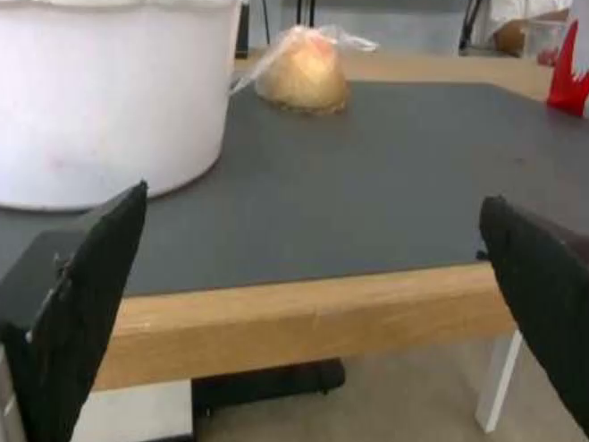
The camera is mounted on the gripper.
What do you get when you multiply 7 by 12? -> Multiplying 7 by 12 gives 84.
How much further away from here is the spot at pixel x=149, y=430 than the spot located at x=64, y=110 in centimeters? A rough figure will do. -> 82
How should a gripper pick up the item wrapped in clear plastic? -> Grip it gently around its rounded body, since the loose plastic at the top could slip or tear.
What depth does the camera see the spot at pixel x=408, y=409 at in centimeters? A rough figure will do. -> 129
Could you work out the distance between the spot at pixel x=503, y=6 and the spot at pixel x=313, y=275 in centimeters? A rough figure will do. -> 217
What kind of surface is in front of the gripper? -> A dark grey tabletop with a wooden edge
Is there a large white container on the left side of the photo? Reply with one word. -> Yes
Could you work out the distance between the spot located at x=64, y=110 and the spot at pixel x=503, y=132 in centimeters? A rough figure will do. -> 43
